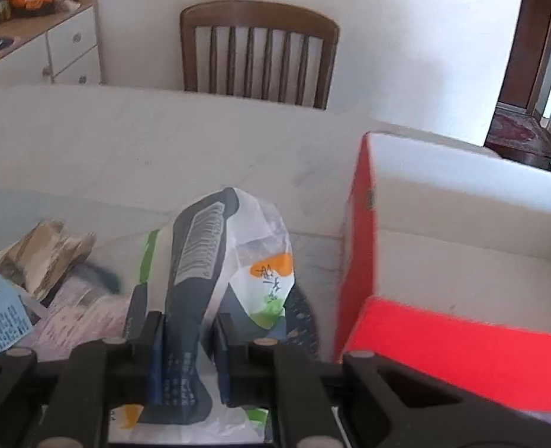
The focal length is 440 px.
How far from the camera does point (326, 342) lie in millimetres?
343

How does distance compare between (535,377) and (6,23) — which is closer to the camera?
(535,377)

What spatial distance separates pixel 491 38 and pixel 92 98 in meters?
1.009

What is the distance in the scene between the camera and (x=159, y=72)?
1216 mm

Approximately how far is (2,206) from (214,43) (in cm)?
90.7

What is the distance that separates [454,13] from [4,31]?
116.4 cm

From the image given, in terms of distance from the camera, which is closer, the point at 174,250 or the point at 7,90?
the point at 174,250

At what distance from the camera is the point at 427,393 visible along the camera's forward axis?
7.6 centimetres

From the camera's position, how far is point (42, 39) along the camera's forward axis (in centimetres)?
85.9

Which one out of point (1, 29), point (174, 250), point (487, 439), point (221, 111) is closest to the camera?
point (487, 439)

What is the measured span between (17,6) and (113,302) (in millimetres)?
1093

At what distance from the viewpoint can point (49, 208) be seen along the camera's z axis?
41.3 cm

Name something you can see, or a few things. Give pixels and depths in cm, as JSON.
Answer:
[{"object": "wooden chair", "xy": [258, 52], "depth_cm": 115.8}, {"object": "red box", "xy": [468, 265], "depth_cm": 40.5}, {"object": "pink packet", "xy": [77, 324], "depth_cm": 28.4}]

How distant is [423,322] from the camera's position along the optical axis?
9.32 inches

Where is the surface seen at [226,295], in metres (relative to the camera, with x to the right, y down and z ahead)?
(-0.014, 0.020, 0.122)

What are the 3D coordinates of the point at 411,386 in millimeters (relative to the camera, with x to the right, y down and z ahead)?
(28, 31, 79)

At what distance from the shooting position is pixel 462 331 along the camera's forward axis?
0.234 m

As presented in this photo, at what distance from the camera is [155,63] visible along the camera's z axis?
3.927 feet
